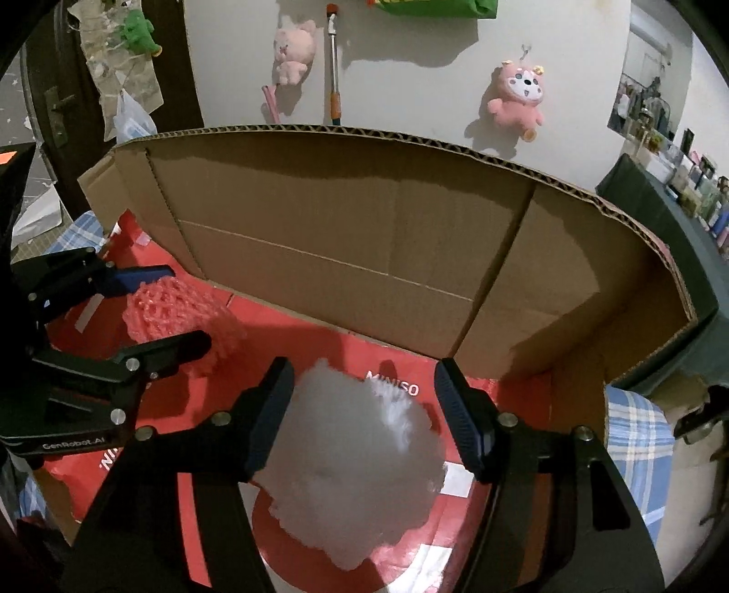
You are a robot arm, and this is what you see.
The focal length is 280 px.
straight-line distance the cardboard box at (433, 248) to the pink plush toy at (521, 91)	803 mm
